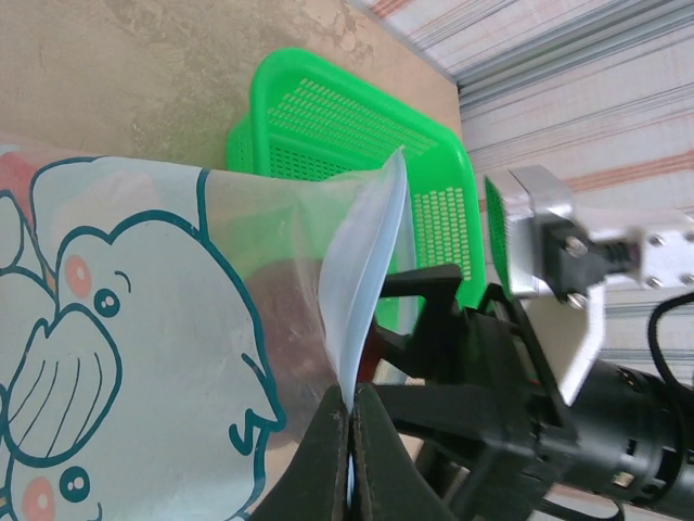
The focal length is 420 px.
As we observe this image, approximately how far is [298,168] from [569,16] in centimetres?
58.6

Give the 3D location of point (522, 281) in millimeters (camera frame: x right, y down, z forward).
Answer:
(64, 9, 151)

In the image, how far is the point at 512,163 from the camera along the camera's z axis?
0.826m

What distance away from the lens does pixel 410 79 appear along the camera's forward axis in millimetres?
696

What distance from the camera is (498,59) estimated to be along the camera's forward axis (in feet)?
2.673

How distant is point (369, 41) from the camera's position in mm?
618

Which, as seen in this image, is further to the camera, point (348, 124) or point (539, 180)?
point (348, 124)

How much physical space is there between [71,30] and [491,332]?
360 mm

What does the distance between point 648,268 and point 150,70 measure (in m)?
0.380

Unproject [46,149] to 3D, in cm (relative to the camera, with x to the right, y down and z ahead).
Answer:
(-20.2, -7.4, 28.5)

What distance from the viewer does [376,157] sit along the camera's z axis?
557 mm

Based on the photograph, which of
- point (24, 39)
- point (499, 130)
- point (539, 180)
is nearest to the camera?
point (539, 180)

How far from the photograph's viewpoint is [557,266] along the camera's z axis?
13.5 centimetres

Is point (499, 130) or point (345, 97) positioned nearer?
point (345, 97)

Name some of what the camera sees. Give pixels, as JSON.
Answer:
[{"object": "zipper", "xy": [367, 277]}]

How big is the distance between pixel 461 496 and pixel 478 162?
0.813 meters

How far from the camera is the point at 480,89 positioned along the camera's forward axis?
86.5 cm

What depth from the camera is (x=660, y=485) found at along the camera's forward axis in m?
0.162
